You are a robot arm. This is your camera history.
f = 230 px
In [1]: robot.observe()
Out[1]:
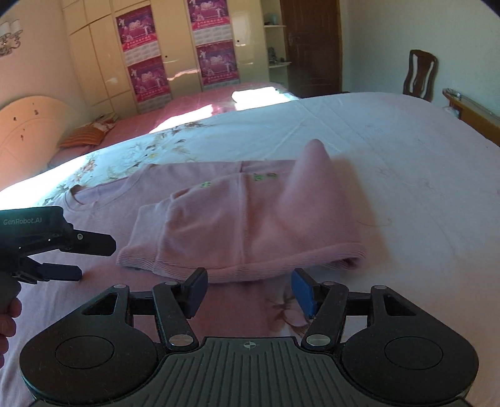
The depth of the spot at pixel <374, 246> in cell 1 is 21 centimeters.
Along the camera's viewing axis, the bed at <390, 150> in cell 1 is 32 centimeters out.
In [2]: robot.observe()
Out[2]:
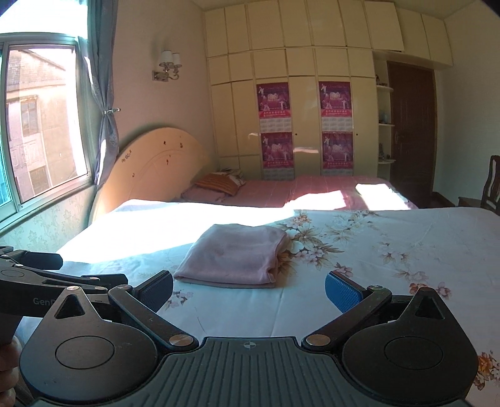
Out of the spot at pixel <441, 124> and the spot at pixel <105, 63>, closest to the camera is the spot at pixel <105, 63>.
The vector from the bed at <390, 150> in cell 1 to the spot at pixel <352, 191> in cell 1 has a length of 13 centimeters.
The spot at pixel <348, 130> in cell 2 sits 245 centimeters from the camera.
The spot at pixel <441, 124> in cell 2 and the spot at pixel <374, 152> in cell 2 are 141 centimeters apart.
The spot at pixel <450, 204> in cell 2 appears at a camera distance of 236 centimeters.
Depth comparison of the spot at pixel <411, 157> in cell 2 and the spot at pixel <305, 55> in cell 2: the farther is the spot at pixel <411, 157> in cell 2.
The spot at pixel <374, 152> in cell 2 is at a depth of 248 centimeters.
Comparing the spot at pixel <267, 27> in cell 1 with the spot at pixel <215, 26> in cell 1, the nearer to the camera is the spot at pixel <215, 26> in cell 1.
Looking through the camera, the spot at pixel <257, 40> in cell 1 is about 190 centimeters away.
